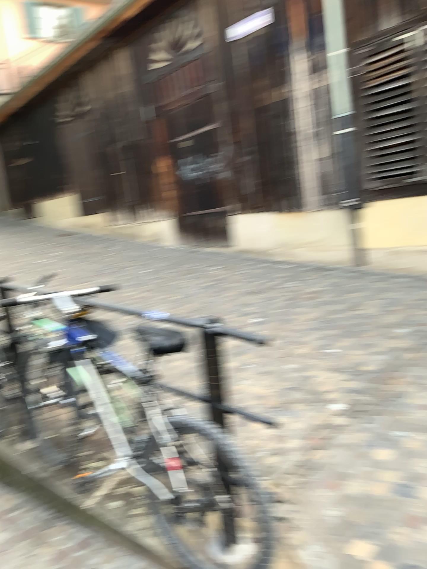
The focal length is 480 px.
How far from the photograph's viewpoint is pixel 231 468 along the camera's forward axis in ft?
6.22

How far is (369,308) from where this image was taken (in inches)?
190

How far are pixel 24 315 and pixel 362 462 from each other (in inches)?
78.6

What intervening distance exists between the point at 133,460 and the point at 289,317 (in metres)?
2.99

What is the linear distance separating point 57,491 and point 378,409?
6.20ft

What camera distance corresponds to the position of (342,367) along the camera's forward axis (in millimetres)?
3539

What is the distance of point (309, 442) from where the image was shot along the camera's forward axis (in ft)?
8.73

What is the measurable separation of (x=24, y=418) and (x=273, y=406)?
1.53 metres

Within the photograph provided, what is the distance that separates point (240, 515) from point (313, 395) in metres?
1.35

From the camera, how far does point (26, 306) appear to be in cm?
271

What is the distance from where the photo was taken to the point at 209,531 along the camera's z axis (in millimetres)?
1924

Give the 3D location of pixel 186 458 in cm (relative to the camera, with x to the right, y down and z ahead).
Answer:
(-12, 77, 210)

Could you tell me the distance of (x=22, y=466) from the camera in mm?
2697

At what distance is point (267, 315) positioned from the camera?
4.89 metres

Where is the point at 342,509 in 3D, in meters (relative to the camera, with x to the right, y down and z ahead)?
(0.57, 1.01, 2.13)

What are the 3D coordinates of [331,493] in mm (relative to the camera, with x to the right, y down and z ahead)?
(551, 992, 2238)

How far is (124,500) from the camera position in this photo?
2174mm
